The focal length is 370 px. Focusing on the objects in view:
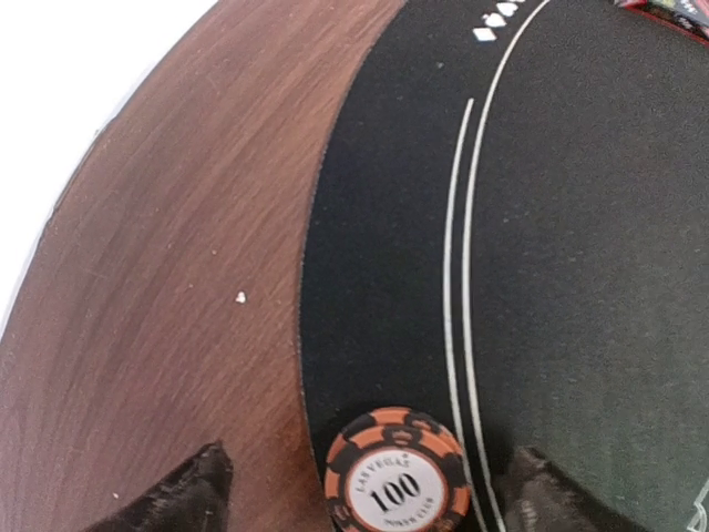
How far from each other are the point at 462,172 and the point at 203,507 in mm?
124

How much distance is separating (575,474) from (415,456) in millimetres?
52

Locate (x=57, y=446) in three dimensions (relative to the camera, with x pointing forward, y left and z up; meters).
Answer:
(0.131, 0.155, -0.085)

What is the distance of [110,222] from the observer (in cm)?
14.4

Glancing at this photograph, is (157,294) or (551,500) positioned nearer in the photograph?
(551,500)

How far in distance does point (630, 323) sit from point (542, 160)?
6.0cm

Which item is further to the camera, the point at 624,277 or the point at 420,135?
the point at 420,135

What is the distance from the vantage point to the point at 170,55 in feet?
0.525

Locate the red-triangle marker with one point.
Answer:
(665, 10)

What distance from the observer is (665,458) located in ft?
0.275

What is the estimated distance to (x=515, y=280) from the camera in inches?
4.12

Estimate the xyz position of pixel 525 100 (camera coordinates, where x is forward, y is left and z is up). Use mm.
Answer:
(114, -57, 63)

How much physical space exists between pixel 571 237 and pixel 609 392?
0.163ft

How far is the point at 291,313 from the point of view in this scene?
4.65 inches

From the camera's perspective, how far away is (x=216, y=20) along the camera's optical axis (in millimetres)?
158

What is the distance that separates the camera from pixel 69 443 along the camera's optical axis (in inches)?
5.09

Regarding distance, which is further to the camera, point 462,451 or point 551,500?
point 462,451

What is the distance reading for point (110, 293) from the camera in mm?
137
